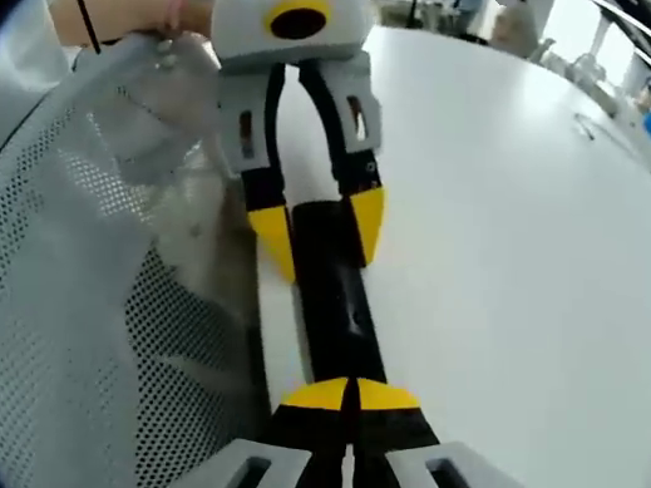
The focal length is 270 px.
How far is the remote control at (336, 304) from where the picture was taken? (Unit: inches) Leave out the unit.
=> 5.7
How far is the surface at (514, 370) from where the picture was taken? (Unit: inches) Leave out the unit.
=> 5.2
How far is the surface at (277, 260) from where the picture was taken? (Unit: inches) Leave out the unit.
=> 6.2
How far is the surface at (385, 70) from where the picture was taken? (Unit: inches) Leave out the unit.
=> 13.5
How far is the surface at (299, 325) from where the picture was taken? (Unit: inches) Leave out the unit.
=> 6.1
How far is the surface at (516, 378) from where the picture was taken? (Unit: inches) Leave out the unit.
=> 5.0
